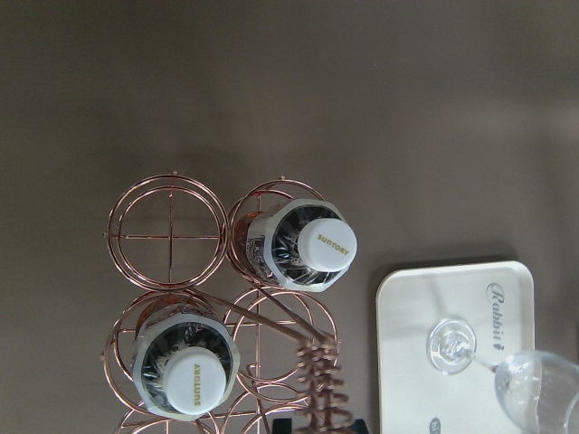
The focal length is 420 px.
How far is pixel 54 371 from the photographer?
42.7 centimetres

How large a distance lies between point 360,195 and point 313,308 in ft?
0.48

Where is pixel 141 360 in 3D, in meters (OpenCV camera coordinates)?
(-0.096, 0.091, 0.273)

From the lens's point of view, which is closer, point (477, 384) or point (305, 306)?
point (305, 306)

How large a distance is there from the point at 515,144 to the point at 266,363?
1.393 ft

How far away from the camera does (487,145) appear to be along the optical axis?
0.55 m

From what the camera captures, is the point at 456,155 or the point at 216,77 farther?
the point at 456,155

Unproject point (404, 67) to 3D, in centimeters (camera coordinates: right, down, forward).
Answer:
(14.0, -18.6, 51.5)

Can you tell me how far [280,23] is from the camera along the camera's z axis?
0.48 meters

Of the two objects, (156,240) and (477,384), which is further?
(477,384)

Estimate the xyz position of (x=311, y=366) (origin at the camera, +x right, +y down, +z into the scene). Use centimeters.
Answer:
(1.5, 10.1, 28.8)

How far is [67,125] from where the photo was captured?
0.42m

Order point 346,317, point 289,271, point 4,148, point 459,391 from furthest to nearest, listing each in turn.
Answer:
point 459,391, point 346,317, point 4,148, point 289,271

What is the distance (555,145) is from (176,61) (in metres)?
0.50

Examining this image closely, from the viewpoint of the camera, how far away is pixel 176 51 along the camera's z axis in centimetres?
45.0

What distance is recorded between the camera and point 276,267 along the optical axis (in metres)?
0.30

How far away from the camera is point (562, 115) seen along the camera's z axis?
1.877 feet

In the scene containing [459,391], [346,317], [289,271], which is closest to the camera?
[289,271]

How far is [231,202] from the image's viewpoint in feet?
1.53

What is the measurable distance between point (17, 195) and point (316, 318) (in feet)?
1.12

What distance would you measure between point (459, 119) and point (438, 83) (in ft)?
0.17

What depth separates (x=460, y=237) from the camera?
0.54 metres

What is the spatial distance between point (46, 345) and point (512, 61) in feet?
2.12
